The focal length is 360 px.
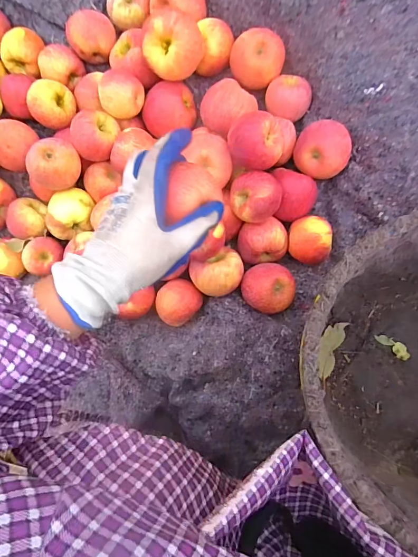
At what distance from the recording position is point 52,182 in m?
0.519

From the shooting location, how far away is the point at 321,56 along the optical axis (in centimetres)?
50.0

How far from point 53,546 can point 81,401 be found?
396mm

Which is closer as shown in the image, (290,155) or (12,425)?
(12,425)

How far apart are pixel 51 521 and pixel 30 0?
719 mm

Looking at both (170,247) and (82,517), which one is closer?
(82,517)

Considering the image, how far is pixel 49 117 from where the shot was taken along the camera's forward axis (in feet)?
1.789

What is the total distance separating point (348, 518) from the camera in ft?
1.034

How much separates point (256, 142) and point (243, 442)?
416 millimetres

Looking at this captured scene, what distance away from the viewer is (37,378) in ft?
0.791

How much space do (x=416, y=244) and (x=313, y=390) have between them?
21.8 centimetres

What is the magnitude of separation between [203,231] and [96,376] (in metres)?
0.351

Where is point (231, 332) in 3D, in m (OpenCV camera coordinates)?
(0.034, 0.081, 0.537)

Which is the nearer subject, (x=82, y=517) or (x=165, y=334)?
(x=82, y=517)

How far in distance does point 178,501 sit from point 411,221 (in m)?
0.346

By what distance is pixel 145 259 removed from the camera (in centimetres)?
28.1

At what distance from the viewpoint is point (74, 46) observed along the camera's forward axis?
558 millimetres

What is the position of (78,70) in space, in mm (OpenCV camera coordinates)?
(-211, -336, 578)

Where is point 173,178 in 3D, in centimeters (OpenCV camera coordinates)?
(-3.0, -8.6, 30.8)

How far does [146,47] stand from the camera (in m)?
0.495

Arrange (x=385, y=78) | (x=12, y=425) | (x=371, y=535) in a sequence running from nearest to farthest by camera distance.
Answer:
(x=12, y=425), (x=371, y=535), (x=385, y=78)

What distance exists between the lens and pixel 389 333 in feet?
1.737

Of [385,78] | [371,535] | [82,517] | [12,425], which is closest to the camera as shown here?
[82,517]
